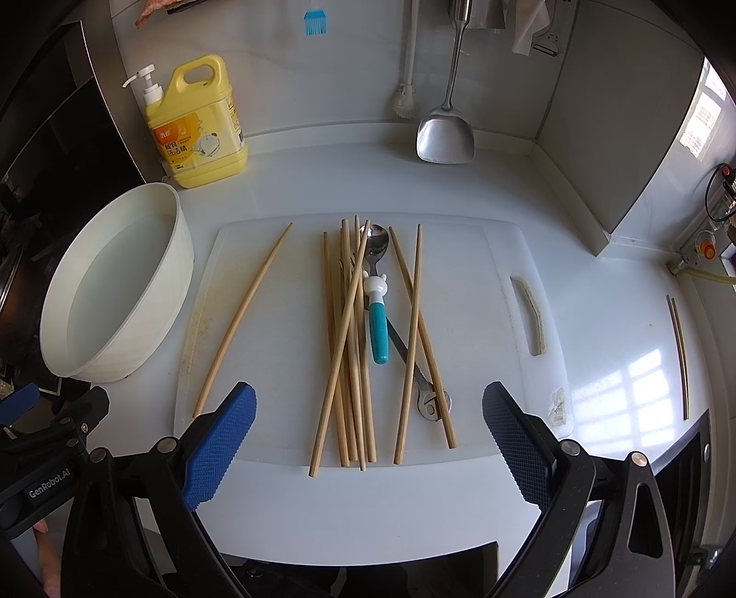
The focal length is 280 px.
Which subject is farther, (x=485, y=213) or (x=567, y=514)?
(x=485, y=213)

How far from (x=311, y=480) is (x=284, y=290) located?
0.183 meters

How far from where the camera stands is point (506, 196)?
374 mm

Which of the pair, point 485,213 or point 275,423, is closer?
point 275,423

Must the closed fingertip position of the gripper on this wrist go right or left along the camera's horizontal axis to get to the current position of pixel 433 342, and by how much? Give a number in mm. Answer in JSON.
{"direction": "right", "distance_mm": 57}

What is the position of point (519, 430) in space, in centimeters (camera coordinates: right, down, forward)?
(4.9, 3.8, 7.7)

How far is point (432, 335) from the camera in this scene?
258mm

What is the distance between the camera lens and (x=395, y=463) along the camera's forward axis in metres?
0.200

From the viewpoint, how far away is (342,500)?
7.72 inches

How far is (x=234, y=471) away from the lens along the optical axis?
0.202 meters

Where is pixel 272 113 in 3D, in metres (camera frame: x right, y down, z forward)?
(-0.165, -0.341, 0.371)

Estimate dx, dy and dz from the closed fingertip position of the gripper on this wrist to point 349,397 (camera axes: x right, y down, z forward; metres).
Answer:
(-0.017, 0.031, 0.096)

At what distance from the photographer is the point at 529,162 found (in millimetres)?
437

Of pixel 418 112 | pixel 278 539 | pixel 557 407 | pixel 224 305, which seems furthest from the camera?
pixel 418 112

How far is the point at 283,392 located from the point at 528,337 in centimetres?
24.5

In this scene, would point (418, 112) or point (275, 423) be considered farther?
point (418, 112)

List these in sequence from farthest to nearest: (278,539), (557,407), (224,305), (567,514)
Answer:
(224,305) > (557,407) > (278,539) > (567,514)

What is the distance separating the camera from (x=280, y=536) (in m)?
0.178

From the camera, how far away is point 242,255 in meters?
0.301

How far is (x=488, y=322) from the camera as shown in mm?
265

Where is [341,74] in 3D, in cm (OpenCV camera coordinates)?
(-4.5, -37.7, 32.4)

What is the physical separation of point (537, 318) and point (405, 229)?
18.1cm

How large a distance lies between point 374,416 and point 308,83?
0.477 m

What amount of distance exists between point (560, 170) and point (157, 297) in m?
0.624

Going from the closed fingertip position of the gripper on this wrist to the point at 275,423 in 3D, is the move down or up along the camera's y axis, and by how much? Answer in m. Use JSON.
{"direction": "down", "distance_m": 0.056}

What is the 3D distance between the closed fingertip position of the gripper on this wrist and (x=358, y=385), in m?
0.099

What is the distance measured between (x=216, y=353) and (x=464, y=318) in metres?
0.243
